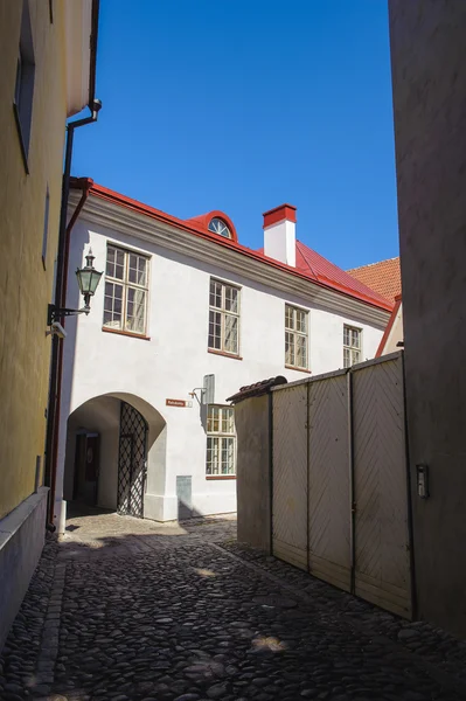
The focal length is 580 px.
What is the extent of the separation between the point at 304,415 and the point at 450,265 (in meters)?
3.30

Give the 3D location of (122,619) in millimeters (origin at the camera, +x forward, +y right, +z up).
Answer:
(5340, -1017, -2468)

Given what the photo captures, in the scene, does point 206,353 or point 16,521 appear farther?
point 206,353

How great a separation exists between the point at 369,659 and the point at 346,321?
14.5m

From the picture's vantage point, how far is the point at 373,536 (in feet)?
19.4

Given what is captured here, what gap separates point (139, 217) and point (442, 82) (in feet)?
26.8

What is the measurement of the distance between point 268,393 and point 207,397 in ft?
15.6

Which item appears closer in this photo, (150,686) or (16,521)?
(150,686)

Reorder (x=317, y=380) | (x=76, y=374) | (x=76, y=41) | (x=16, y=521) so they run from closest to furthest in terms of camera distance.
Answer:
(x=16, y=521) < (x=317, y=380) < (x=76, y=41) < (x=76, y=374)

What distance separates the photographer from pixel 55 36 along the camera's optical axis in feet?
23.9

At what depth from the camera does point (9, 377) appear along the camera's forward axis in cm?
458

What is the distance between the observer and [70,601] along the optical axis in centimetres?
602

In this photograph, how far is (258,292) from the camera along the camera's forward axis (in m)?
15.5

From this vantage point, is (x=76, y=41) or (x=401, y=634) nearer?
(x=401, y=634)

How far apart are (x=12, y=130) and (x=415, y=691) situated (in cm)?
456

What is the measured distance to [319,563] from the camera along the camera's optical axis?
23.1 ft

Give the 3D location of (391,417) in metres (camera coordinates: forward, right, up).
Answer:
(5.78, 1.58, -0.67)

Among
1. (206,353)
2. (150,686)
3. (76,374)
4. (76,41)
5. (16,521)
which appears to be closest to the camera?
(150,686)

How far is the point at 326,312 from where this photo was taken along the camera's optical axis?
1756cm

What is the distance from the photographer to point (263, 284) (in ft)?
51.3

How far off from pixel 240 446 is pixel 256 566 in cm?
246

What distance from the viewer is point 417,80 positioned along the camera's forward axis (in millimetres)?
5867

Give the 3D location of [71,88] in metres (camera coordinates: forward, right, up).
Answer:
(10.94, -3.03, 4.92)
